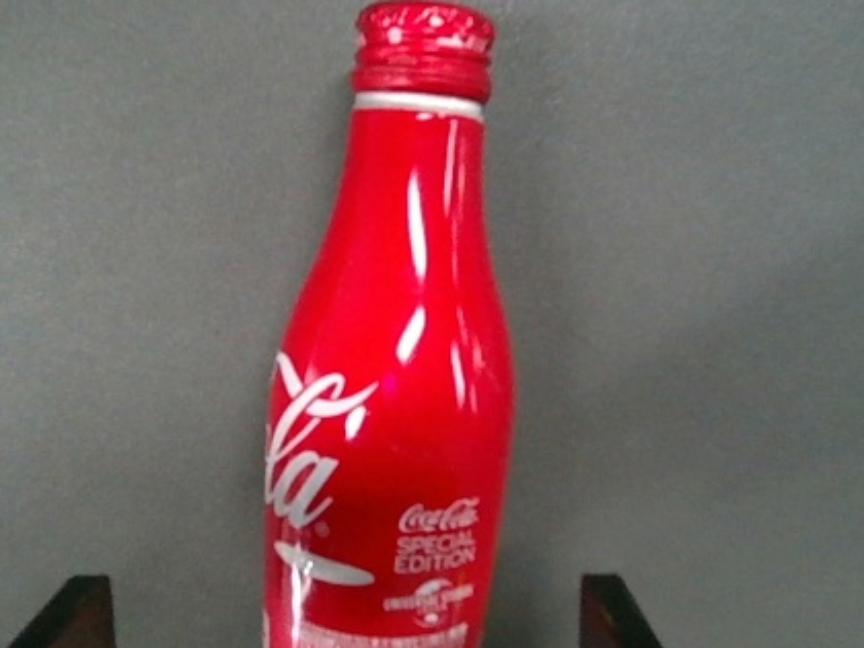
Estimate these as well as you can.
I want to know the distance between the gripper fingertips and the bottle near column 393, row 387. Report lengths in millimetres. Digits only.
44
